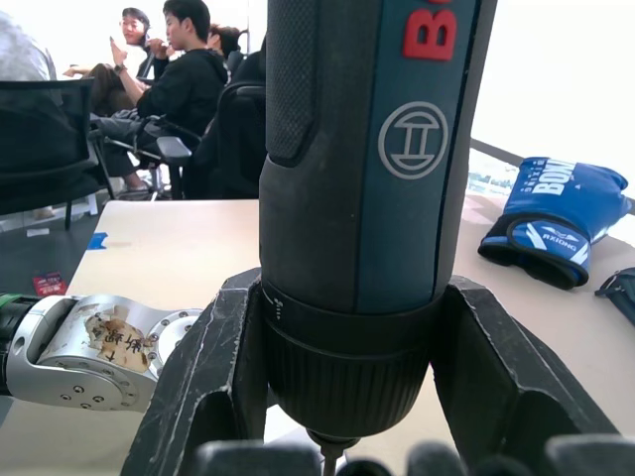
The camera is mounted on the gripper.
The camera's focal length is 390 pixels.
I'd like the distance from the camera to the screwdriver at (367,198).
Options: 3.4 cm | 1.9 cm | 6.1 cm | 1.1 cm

6.1 cm

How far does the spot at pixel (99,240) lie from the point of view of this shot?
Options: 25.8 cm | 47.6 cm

47.6 cm

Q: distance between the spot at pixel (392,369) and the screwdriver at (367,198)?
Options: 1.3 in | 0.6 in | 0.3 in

1.3 in

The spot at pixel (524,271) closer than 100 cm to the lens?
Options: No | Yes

Yes

